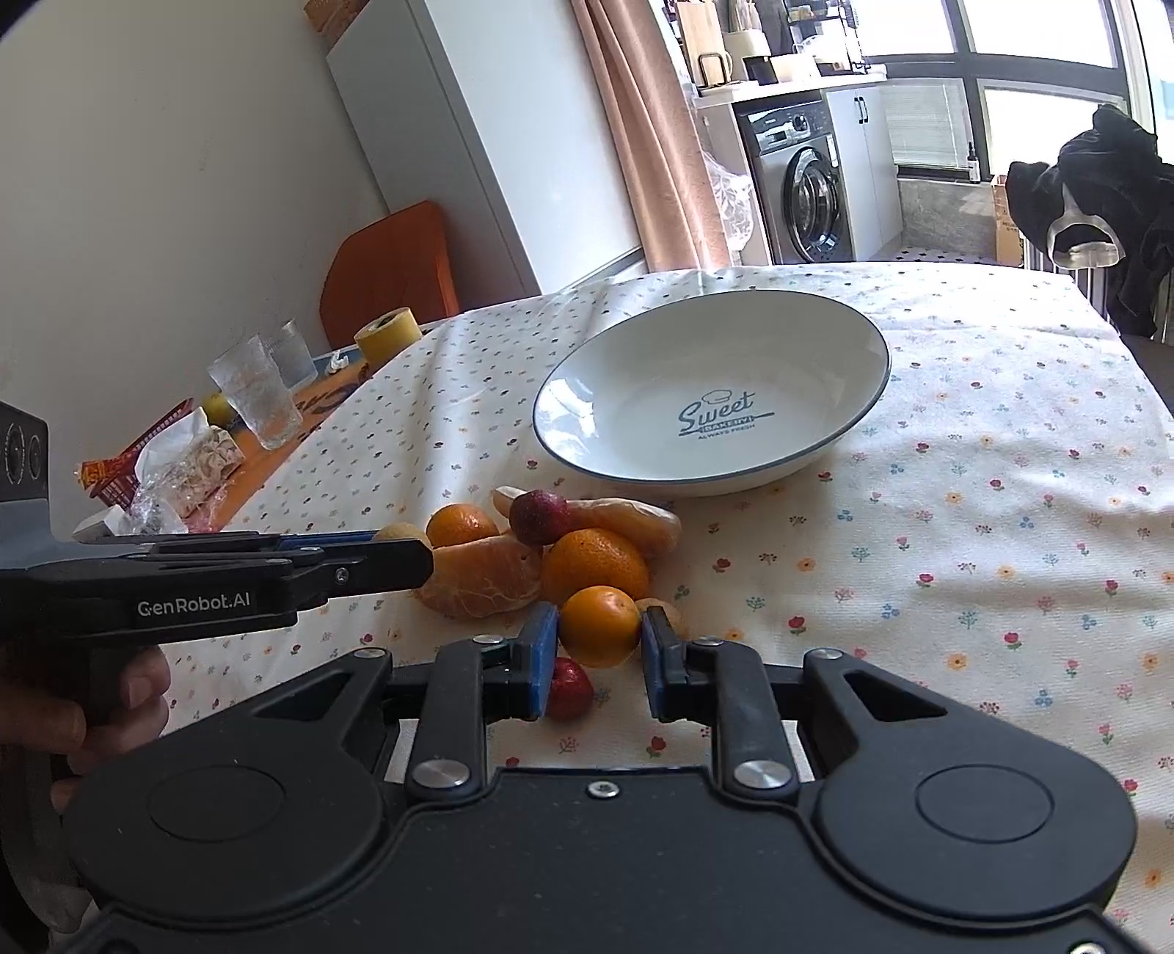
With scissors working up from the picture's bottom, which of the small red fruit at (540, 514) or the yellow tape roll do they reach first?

the small red fruit

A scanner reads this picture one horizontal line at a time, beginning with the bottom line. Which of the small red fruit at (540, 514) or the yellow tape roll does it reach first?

the small red fruit

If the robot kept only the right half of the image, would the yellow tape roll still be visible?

no

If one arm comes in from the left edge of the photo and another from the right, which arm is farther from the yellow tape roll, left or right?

right

